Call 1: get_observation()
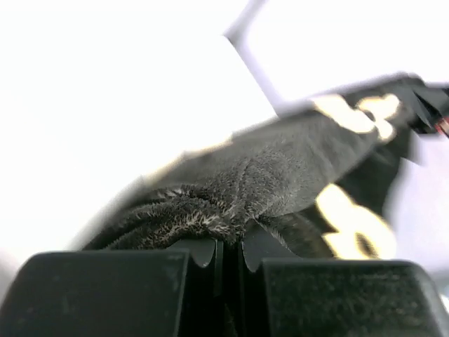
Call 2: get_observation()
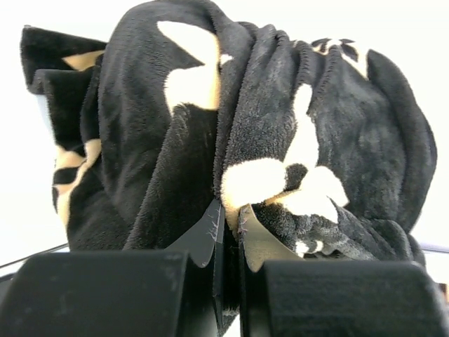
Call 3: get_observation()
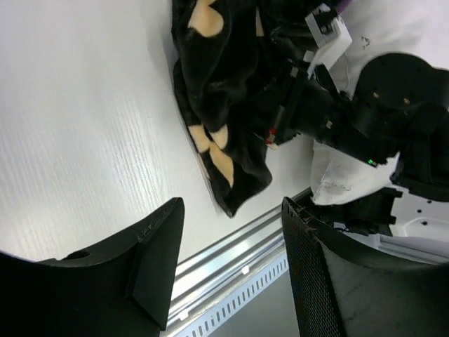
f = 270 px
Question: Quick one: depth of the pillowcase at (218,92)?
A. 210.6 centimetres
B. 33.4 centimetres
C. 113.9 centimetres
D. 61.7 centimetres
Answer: B. 33.4 centimetres

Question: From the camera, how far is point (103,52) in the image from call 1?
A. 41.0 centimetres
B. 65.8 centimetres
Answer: B. 65.8 centimetres

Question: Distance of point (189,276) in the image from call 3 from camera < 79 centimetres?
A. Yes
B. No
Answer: A. Yes

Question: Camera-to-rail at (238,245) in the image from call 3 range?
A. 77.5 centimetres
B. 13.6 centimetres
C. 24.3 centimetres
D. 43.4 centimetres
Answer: D. 43.4 centimetres

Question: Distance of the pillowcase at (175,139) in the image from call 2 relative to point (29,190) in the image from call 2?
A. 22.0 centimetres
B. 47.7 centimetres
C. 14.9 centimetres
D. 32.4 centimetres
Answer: A. 22.0 centimetres

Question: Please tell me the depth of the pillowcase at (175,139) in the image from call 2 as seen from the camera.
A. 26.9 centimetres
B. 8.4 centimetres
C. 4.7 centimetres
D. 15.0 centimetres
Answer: D. 15.0 centimetres

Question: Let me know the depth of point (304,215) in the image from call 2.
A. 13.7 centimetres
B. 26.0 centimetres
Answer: A. 13.7 centimetres

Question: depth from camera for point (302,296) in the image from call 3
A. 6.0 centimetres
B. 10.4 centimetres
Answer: B. 10.4 centimetres

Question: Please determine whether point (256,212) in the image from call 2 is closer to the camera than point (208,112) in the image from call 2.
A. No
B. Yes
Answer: B. Yes

